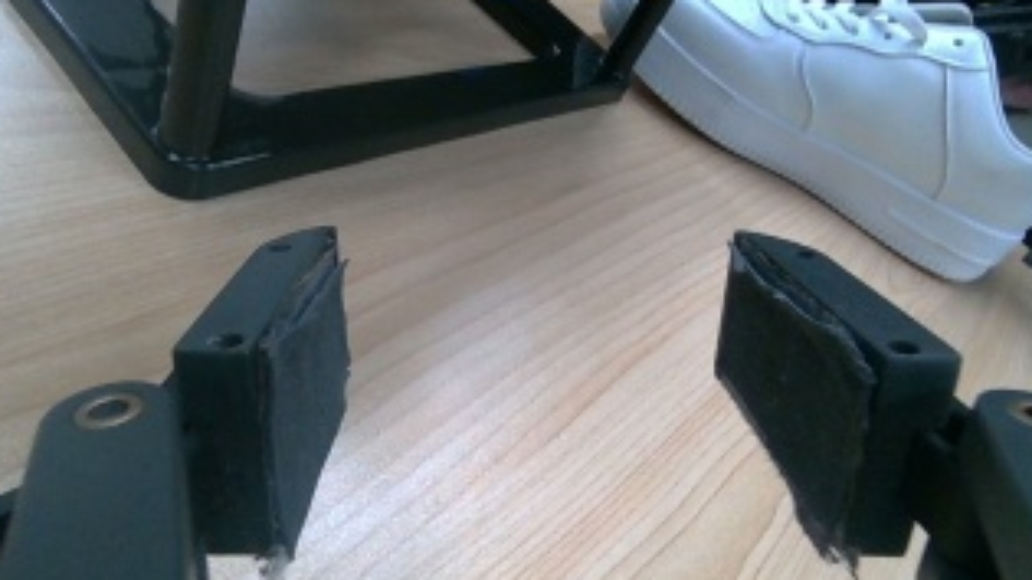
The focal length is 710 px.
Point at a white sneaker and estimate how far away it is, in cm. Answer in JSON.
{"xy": [843, 90], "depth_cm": 37.2}
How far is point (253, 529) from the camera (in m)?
0.083
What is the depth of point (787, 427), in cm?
9.6
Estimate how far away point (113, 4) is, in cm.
24.3
